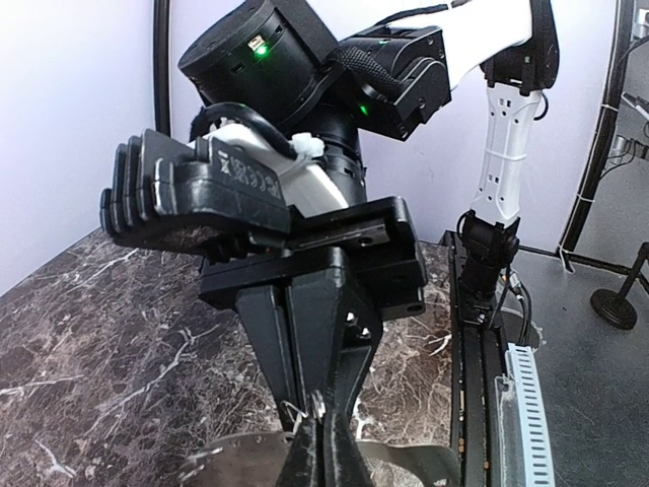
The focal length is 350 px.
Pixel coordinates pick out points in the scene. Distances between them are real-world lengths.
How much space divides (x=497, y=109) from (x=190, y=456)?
0.515 m

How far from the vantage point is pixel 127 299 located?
1.538 feet

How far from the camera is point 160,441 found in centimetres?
28.8

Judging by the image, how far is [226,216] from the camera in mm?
80

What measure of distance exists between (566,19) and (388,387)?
0.719 meters

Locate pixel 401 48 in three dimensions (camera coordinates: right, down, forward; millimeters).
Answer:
(50, -116, 178)

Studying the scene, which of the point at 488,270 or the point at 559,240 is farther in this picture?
the point at 559,240

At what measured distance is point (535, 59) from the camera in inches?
11.34

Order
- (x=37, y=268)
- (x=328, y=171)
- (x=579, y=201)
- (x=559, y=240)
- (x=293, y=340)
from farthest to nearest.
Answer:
(x=559, y=240), (x=579, y=201), (x=37, y=268), (x=328, y=171), (x=293, y=340)

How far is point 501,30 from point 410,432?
1.329 ft

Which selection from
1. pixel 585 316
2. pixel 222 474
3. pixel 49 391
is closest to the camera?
pixel 222 474

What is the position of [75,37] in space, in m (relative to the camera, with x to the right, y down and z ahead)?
(-0.471, -0.407, 0.482)

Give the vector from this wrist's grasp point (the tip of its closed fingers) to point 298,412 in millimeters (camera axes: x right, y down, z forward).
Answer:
(-9, 9, 29)

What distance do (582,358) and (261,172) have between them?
1.813 feet

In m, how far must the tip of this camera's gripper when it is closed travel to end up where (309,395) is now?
0.028

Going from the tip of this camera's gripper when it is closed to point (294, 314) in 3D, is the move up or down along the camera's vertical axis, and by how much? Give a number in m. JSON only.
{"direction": "up", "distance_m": 0.028}

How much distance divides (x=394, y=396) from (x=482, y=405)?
108 millimetres

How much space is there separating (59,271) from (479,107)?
33.28 inches

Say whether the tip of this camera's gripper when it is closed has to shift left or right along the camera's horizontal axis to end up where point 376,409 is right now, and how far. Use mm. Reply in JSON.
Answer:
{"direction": "right", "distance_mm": 64}

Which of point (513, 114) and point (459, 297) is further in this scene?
point (459, 297)

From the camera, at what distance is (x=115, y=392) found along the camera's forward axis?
0.329 m

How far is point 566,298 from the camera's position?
530mm

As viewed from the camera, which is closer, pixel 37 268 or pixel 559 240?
pixel 37 268

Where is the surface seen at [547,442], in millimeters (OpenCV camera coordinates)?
(264, 225, 291)

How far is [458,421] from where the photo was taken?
0.331 m

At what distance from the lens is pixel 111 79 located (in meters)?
0.612

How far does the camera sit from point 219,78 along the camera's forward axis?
0.464 feet
